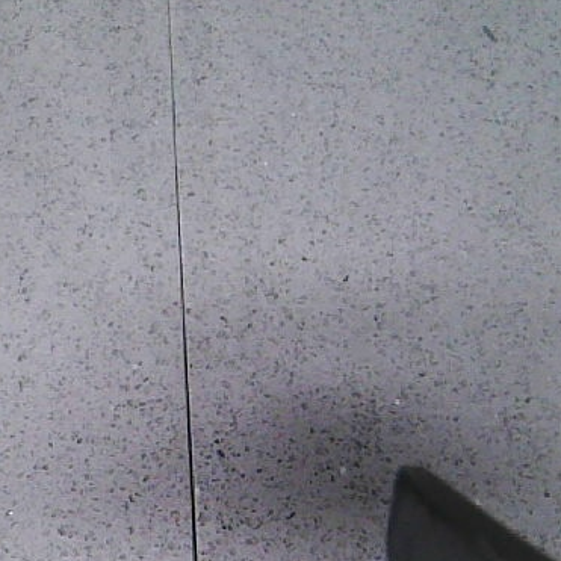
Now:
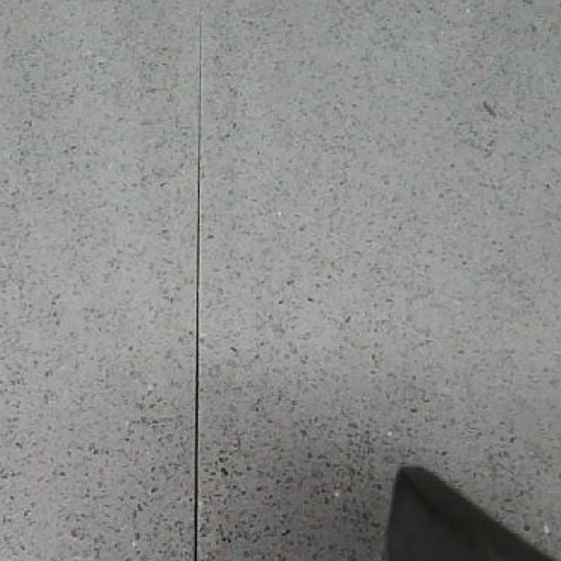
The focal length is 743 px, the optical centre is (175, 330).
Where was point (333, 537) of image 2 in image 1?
[341, 517]
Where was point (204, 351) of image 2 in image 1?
[192, 323]
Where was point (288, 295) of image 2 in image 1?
[279, 255]
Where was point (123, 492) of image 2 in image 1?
[112, 483]
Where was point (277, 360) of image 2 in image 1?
[271, 328]
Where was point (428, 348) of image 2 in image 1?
[434, 305]
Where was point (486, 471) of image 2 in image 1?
[500, 435]
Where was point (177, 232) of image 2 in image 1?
[154, 190]
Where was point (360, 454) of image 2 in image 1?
[366, 426]
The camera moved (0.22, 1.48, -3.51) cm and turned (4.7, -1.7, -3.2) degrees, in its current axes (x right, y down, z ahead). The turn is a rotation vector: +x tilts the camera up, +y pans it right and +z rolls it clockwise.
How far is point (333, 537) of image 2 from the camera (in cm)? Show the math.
Same point in image 1: (341, 517)
Lens distortion: small
Corrected for the turn = (341, 517) rotated by (-4.7, 1.7, 3.2) degrees = (356, 595)
Shift in y = 595 − 537 = 58 px
Pixels from centre = 595 − 330 = 265 px
Depth = (focal length × move down − pixels from centre × move ahead) ÷ shift = (743 × 1.48 − 265 × (-3.51)) ÷ 58 = (1099.64 − (-930.15)) ÷ 58 = 2029.79 ÷ 58 = 35.0 cm
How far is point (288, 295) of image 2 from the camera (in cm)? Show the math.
Same point in image 1: (279, 255)
Lens distortion: small
Corrected for the turn = (279, 255) rotated by (-4.7, 1.7, 3.2) degrees = (303, 322)
Shift in y = 322 − 295 = 27 px
Pixels from centre = 322 − 330 = -8 px
Depth = (focal length × move down − pixels from centre × move ahead) ÷ shift = (743 × 1.48 − (-8) × (-3.51)) ÷ 27 = (1099.64 − 28.08) ÷ 27 = 1071.56 ÷ 27 = 39.7 cm
